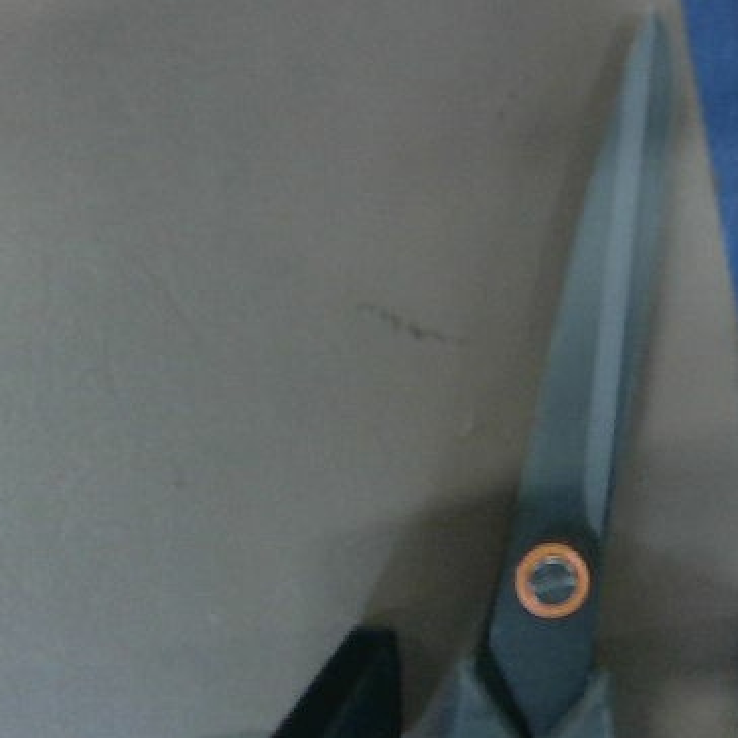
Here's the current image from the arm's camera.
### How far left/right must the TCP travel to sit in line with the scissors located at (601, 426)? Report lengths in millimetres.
4 millimeters right.

